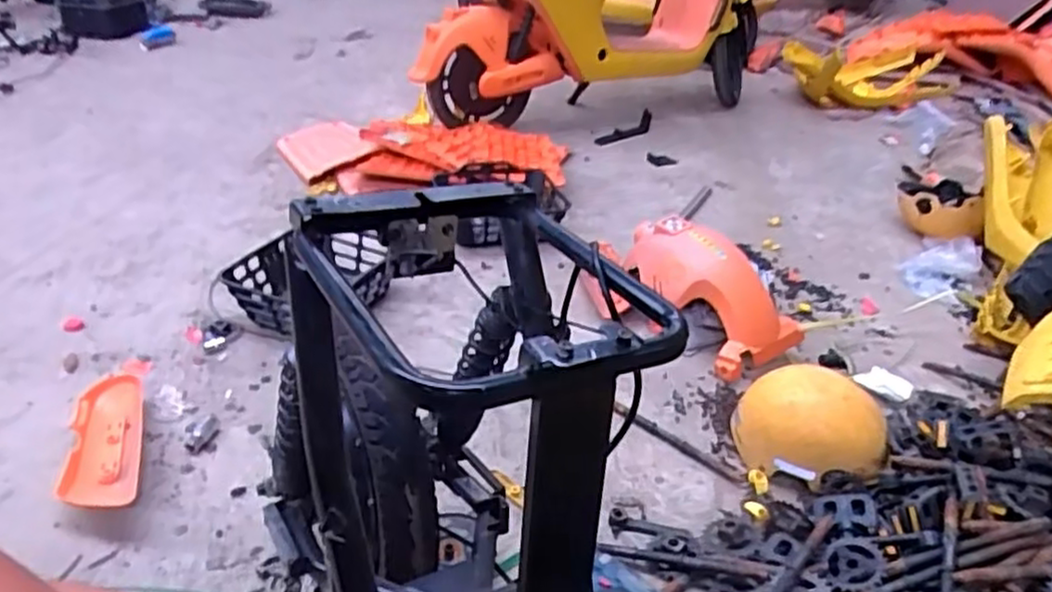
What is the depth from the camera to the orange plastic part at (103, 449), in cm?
115.4
